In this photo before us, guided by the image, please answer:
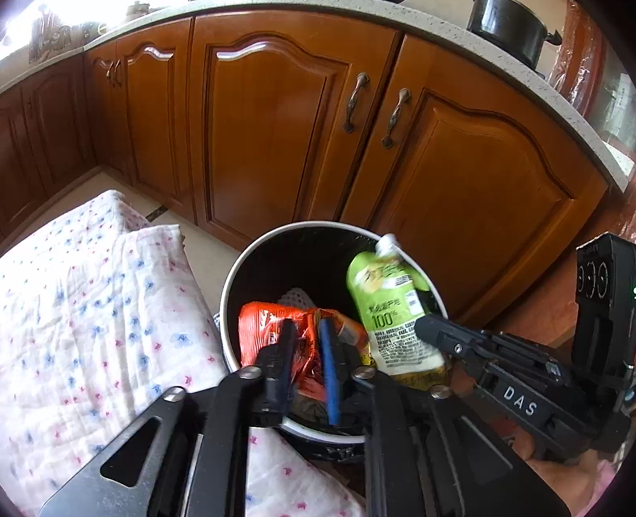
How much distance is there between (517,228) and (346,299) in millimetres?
349

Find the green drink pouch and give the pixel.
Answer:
[392, 312]

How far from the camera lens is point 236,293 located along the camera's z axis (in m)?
0.179

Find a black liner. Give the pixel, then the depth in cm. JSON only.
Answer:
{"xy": [252, 255], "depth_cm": 20.1}

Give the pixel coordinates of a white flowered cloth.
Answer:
(86, 320)

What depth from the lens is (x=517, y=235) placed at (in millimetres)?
353

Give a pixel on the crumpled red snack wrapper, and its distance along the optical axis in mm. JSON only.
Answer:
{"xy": [260, 324], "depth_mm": 123}

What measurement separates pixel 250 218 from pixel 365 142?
0.375 meters

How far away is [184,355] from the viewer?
0.154 metres

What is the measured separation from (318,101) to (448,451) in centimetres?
45.9

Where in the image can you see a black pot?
(508,27)

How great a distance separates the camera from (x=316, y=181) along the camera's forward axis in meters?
0.484

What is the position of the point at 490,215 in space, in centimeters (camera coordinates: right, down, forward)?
(30.6, -7.6, 36.2)

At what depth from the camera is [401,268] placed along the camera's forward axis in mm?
226

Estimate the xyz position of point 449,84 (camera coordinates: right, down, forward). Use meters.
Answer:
(0.198, -0.257, 0.265)

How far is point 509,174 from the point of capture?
302 millimetres

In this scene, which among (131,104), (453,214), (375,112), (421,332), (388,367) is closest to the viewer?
(421,332)

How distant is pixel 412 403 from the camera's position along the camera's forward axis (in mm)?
67

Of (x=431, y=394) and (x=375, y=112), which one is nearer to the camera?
(x=431, y=394)

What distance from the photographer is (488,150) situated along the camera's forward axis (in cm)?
30.0

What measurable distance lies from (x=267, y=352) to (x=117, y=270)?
192 millimetres

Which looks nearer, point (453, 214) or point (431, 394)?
point (431, 394)
